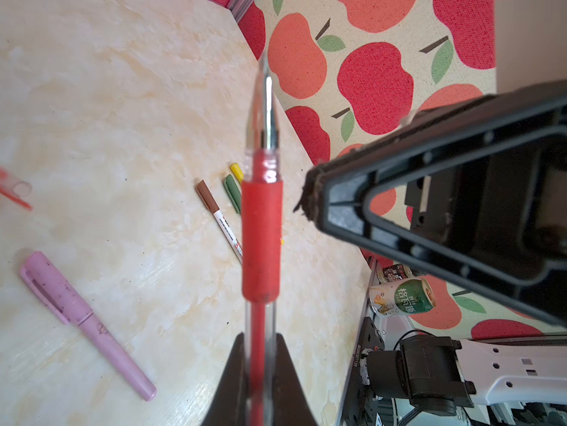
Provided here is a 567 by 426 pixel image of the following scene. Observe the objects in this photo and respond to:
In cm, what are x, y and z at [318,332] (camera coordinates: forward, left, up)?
(38.9, -5.3, -17.5)

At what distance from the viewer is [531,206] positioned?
81mm

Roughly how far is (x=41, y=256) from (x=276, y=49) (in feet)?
2.118

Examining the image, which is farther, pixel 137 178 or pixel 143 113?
pixel 143 113

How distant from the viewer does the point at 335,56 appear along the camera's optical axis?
1.863 feet

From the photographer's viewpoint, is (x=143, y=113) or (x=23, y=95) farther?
(x=143, y=113)

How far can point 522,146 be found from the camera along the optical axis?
80 millimetres

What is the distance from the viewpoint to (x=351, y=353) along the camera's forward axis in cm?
43.8

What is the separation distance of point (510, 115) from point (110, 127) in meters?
0.305

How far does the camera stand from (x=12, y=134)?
171 millimetres

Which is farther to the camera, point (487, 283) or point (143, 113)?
point (143, 113)

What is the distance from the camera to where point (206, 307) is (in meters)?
0.254

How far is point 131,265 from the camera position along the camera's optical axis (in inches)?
8.26

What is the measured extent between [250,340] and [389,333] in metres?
0.614

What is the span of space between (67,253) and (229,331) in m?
0.172

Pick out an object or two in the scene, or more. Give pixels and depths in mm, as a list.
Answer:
- lilac pen (85, 320): 164 mm
- desk (107, 92): 247 mm

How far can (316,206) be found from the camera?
0.072 m

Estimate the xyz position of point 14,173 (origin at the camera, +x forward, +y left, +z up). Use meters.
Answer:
(0.165, 0.212, 0.029)
